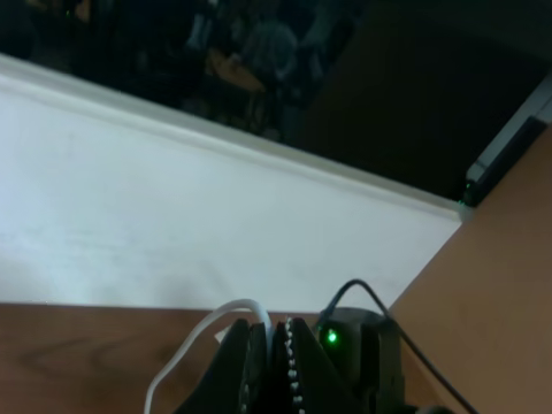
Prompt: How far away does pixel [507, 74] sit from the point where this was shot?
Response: 94.0 centimetres

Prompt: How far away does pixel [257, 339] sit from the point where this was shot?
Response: 8.7 centimetres

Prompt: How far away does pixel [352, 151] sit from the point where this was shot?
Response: 96.2 centimetres

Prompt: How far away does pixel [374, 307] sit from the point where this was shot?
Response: 105.5 centimetres

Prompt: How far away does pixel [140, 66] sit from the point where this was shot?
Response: 99.8 centimetres

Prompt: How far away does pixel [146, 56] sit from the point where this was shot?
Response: 99.1 centimetres

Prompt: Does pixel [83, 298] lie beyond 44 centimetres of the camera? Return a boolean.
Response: true

